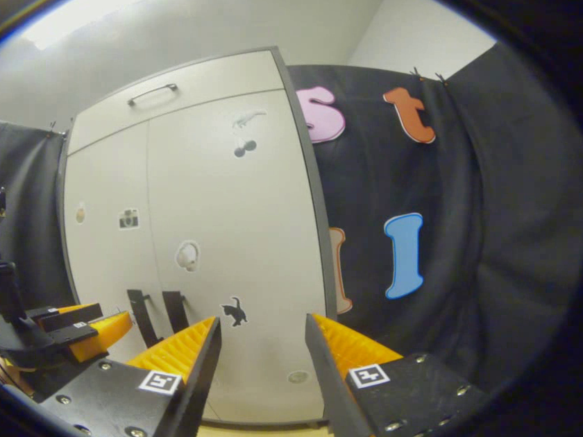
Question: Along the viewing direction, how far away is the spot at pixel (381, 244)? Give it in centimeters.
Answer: 61.9 cm.

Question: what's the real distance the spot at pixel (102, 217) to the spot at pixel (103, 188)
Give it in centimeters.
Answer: 6.2 cm.

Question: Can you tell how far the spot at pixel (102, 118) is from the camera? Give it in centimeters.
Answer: 30.9 cm.

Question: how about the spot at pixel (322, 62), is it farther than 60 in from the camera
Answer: No.

